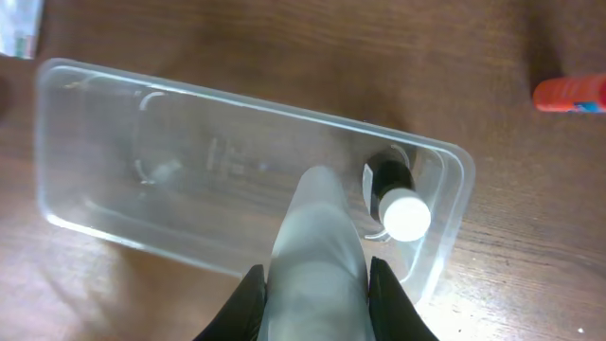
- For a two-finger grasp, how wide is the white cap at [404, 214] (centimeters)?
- approximately 3.5 centimeters
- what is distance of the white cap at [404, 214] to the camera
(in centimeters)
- approximately 19.3 centimeters
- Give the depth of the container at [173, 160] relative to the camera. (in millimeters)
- approximately 332 millimeters
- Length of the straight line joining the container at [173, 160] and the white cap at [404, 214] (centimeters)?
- approximately 24.8 centimeters
